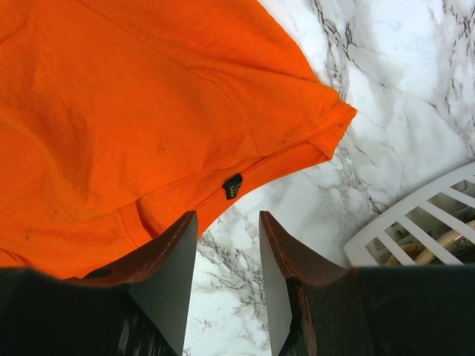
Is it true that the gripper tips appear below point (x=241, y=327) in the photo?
No.
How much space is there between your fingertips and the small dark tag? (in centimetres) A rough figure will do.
8 cm away.
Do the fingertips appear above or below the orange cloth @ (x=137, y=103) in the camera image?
The fingertips appear below the orange cloth @ (x=137, y=103) in the camera image.
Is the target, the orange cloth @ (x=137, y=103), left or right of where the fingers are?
Left, as far as I can tell.
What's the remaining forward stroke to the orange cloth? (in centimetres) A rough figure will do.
9 cm ahead.
